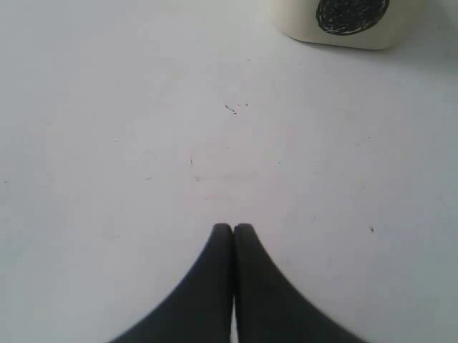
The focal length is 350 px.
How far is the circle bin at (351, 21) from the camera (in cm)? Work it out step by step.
Physical size ≈ 14.7 cm
Opposite edges: (276, 25), (414, 25)
Size in pixels = 414 - 276 = 138 px
Distance from the camera = focal length · physical size / size in pixels = 350 · 14.7 / 138 = 37.3 cm
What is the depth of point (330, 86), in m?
0.353
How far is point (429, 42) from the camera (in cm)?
42.8
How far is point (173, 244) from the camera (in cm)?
23.2
